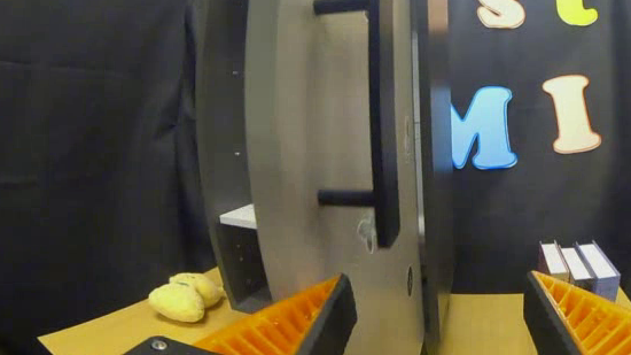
- Euclidean distance the yellow soft toy at pixel (x=186, y=298) to point (x=490, y=352): 0.600 m
- Euclidean distance point (x=629, y=31) to point (x=567, y=32): 0.229 m
- Euclidean distance point (x=487, y=179) to point (x=516, y=264): 0.310 m
- Euclidean distance point (x=171, y=56) to point (x=626, y=203): 1.558 m
- depth reading for the yellow soft toy at pixel (x=186, y=298): 0.741 m
- depth reading for point (x=171, y=56): 1.194 m
